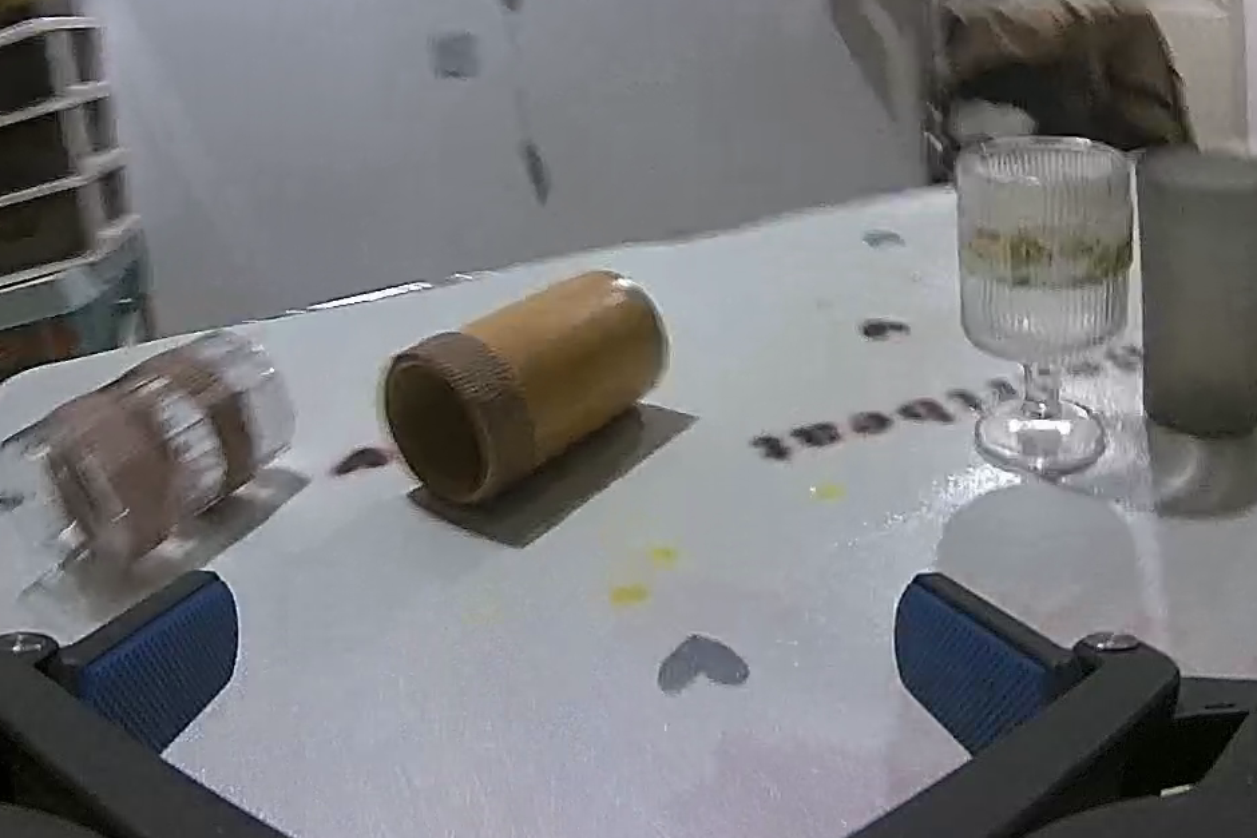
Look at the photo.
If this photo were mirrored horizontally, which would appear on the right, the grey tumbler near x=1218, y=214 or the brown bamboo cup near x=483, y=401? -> The brown bamboo cup.
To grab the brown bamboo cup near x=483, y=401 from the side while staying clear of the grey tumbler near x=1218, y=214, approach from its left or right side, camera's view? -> Left.
